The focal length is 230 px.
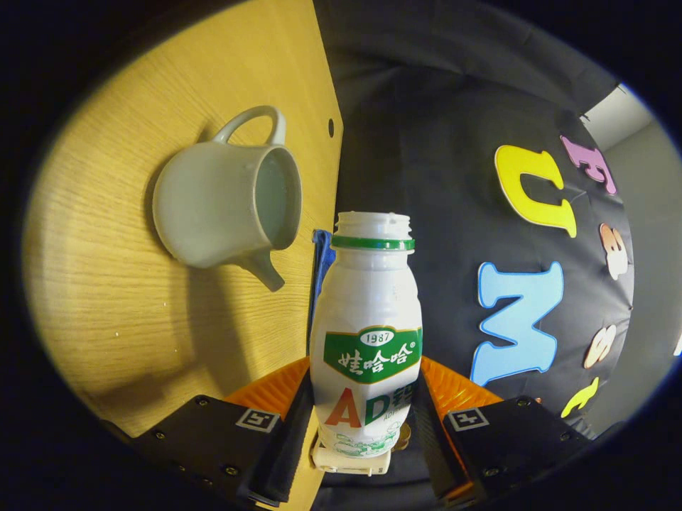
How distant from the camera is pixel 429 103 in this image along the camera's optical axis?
1.648 feet

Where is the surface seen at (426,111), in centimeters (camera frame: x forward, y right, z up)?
(51.1, 24.0, 49.5)

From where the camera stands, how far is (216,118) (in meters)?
0.137

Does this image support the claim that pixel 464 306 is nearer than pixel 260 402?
No

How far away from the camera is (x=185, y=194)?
8.9 cm

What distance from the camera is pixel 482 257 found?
45.3cm

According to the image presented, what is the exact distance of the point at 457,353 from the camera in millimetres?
431

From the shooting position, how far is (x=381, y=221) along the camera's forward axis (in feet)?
0.301

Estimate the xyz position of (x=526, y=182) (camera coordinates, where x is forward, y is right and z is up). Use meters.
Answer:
(0.444, 0.511, 0.243)

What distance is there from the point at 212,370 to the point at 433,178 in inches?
23.79

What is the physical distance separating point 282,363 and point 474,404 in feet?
0.879

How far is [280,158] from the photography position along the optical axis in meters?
0.119

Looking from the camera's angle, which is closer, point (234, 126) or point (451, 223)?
point (234, 126)

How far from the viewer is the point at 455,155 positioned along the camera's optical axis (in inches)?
19.95

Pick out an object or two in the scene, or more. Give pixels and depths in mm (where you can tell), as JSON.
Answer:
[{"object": "teapot", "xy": [226, 209], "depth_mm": 92}, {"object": "wooden table", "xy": [119, 305]}, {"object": "water bottle", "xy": [366, 333]}]

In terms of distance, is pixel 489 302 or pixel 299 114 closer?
pixel 299 114

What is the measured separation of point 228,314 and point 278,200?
0.410 feet

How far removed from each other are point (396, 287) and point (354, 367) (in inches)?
1.72
